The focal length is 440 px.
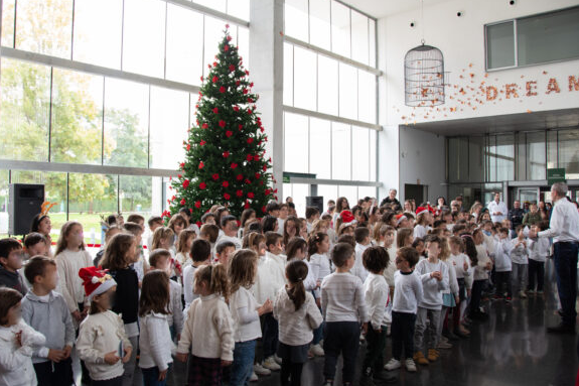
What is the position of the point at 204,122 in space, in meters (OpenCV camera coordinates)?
(-1.53, -1.27, 7.96)

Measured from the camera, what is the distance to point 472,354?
190 inches

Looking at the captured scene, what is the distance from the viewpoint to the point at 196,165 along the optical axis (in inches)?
309

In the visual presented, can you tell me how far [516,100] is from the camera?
1431cm

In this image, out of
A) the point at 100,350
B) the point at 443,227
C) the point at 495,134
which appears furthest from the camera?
the point at 495,134

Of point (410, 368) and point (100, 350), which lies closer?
point (100, 350)

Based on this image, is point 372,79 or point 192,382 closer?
point 192,382

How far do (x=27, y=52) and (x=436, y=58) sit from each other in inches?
513

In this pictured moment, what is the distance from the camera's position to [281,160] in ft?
40.2

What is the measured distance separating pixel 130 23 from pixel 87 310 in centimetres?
845

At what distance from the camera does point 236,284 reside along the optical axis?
328cm

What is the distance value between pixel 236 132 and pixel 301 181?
254 inches

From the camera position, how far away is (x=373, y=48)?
17.7 metres

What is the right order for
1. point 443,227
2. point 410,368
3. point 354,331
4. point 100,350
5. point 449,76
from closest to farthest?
point 100,350 < point 354,331 < point 410,368 < point 443,227 < point 449,76

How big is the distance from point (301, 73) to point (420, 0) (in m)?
5.37

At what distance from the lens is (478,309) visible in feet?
20.9

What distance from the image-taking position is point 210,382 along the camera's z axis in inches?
119

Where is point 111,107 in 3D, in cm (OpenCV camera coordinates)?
(-392, -188, 970)

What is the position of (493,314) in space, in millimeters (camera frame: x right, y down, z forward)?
(3075, 1833, 6555)

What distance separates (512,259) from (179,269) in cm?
607

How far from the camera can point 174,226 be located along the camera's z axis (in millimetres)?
5574

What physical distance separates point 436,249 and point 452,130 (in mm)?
14783

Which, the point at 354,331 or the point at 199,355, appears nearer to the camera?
the point at 199,355
